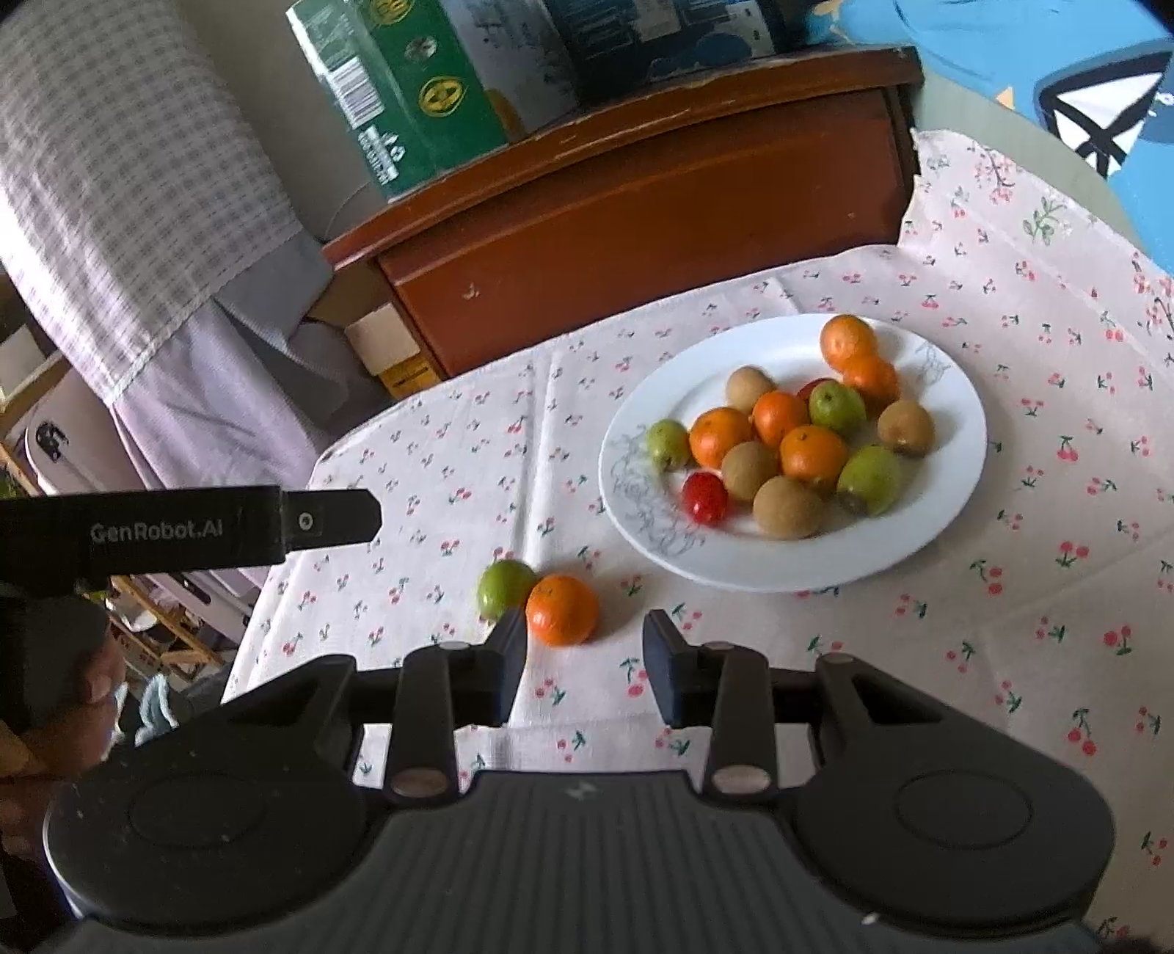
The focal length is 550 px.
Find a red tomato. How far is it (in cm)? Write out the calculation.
Location: (703, 494)
Edges: (705, 471), (705, 525)
Size in the image = 525 − 471 = 54 px
Physical size ≈ 2.5 cm
Distance from the camera = focal length × physical size / size in the image = 550 × 2.5 / 54 = 25.5 cm
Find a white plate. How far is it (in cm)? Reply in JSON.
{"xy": [731, 555], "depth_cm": 22.6}
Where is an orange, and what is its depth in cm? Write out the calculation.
Location: (560, 607)
Edges: (562, 574), (562, 646)
Size in the image = 646 − 574 = 72 px
Physical size ≈ 3.1 cm
Distance from the camera = focal length × physical size / size in the image = 550 × 3.1 / 72 = 23.7 cm
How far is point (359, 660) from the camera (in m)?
0.287
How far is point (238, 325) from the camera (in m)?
0.521
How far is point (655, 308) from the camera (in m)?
0.420
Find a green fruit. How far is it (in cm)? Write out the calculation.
Location: (507, 581)
Edges: (487, 619), (519, 561)
Size in the image = √((519 − 487)² + (619 − 561)²) = 66 px
Physical size ≈ 3.2 cm
Distance from the camera = focal length × physical size / size in the image = 550 × 3.2 / 66 = 26.7 cm
